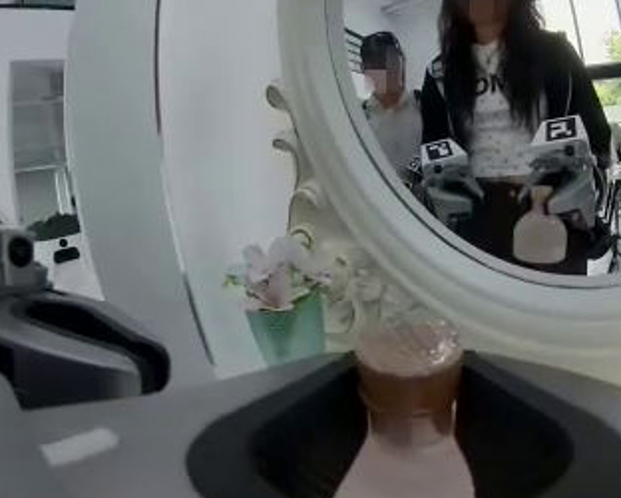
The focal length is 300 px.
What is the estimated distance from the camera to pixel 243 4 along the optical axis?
0.398m

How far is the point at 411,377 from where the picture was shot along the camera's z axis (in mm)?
88

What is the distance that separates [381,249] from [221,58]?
1.464 ft

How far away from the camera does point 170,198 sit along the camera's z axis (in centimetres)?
90.0

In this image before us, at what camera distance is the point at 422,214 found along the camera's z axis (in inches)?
10.45

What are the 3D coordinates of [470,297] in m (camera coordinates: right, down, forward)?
(0.124, 0.043, 0.217)

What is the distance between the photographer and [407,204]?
270mm

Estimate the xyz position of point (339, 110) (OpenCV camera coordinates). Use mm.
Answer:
(23, -138, 284)

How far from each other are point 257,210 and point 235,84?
0.663 feet

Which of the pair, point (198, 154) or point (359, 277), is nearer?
point (359, 277)

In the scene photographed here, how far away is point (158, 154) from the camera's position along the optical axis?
867 millimetres

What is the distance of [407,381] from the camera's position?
0.291 feet

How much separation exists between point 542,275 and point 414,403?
19.1 centimetres

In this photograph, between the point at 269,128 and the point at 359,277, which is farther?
the point at 269,128

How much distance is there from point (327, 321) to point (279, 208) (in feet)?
0.573

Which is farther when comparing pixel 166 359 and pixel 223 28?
pixel 223 28

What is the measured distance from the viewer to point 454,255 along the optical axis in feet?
0.786
